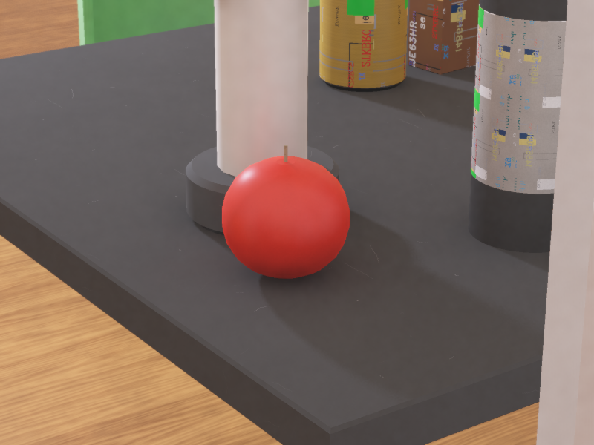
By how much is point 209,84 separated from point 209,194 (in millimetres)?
339

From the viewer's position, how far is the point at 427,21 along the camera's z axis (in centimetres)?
132.2

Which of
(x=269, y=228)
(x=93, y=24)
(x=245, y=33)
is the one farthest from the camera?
(x=93, y=24)

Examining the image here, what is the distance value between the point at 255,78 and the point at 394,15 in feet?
1.088

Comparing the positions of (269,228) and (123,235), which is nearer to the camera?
(269,228)

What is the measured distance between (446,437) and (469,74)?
901 mm

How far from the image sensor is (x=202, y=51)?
139.5 cm

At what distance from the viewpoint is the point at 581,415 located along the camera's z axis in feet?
1.912

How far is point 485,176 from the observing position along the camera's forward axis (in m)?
0.957

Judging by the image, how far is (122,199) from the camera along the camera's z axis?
3.424 ft

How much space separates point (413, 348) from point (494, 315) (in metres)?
0.065

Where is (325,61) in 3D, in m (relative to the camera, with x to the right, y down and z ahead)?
(0.024, -0.136, 1.284)

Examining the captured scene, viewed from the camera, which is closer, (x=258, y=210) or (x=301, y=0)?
(x=258, y=210)

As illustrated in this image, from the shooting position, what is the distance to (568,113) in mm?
549

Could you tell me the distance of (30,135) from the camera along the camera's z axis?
3.842 feet

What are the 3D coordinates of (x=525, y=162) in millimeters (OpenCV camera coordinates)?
(141, -37, 938)

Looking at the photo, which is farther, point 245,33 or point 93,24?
point 93,24

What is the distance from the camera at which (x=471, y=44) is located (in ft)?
4.400

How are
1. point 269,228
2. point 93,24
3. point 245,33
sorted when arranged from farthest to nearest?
point 93,24 → point 245,33 → point 269,228

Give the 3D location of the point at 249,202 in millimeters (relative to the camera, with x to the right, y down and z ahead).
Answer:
(-28, -12, 887)

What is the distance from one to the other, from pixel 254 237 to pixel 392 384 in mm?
140

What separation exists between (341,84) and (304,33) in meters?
0.315

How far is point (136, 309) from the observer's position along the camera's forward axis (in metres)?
0.903
